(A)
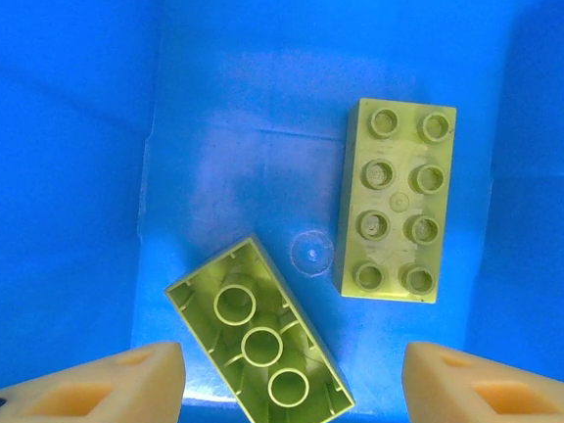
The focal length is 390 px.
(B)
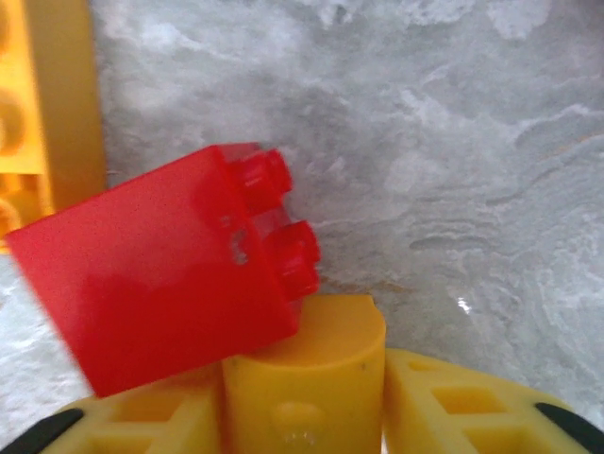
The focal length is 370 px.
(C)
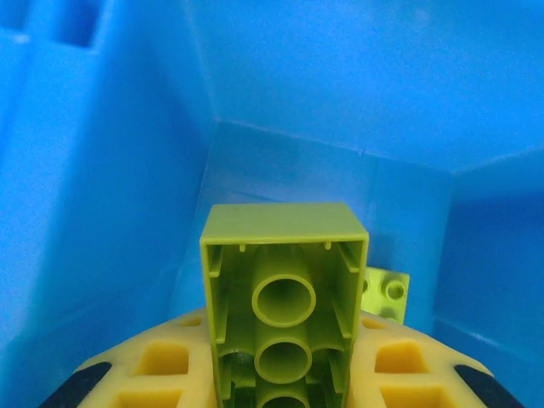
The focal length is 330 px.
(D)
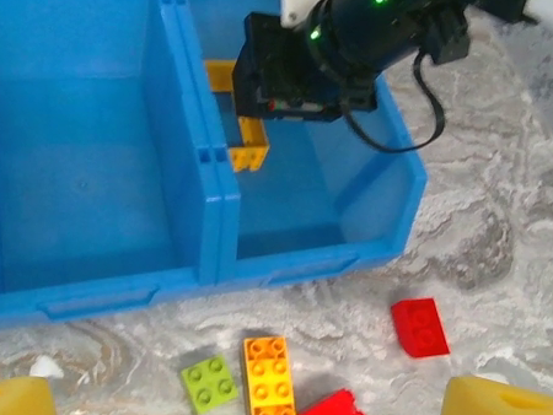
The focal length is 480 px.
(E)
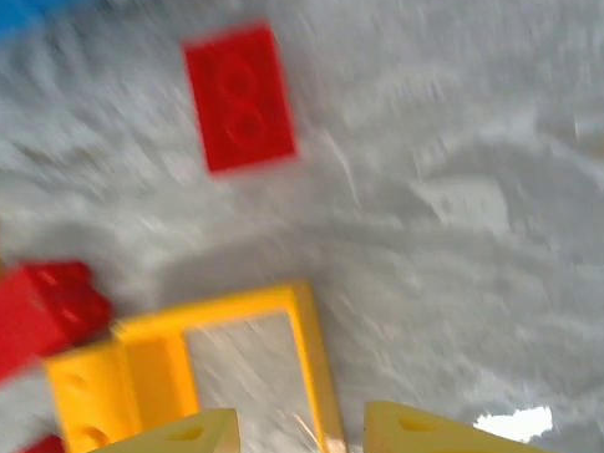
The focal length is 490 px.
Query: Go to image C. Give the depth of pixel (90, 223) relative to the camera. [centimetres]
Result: 6.8 cm
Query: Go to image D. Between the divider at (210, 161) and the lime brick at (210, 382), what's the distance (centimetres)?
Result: 15.2 cm
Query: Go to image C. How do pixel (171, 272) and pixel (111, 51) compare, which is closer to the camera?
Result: pixel (111, 51)
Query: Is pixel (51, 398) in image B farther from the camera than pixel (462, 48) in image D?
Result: no
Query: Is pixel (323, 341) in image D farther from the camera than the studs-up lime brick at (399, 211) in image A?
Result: yes
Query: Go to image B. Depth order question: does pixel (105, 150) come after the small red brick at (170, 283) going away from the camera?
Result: yes
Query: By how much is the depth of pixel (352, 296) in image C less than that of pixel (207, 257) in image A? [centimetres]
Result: 7.6 cm
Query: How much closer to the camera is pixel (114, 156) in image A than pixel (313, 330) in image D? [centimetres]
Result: 27.7 cm
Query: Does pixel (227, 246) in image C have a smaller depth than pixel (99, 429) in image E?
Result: yes
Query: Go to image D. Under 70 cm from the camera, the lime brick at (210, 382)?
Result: yes
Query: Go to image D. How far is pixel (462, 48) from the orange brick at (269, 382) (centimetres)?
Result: 24.4 cm
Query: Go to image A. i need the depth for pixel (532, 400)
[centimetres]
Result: 6.6 cm
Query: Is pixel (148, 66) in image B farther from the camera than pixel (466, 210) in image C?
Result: no
